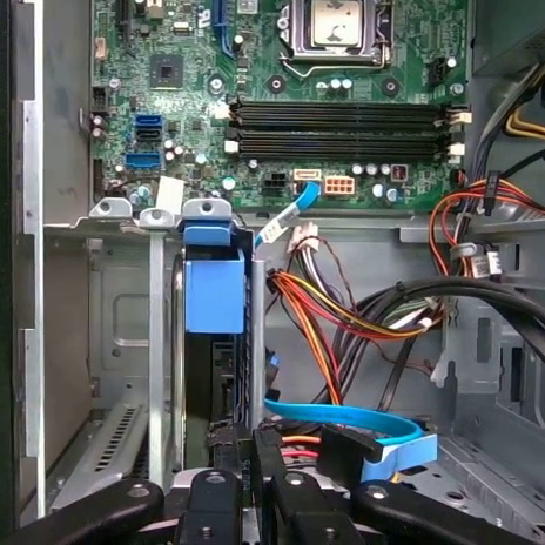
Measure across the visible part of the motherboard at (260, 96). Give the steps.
Actual span ≈ 25.0 cm
Edges: (92, 96), (465, 96)
Span in the image = 465 - 92 = 373 px
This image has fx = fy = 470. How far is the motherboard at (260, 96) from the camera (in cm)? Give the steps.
Distance = focal length × actual span / span in the image = 470 × 25.0 / 373 = 31.5 cm
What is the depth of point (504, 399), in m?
0.28
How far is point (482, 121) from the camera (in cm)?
31.9
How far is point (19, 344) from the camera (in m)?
0.16
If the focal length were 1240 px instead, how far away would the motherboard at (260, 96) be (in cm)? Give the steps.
Distance = focal length × actual span / span in the image = 1240 × 25.0 / 373 = 83.1 cm
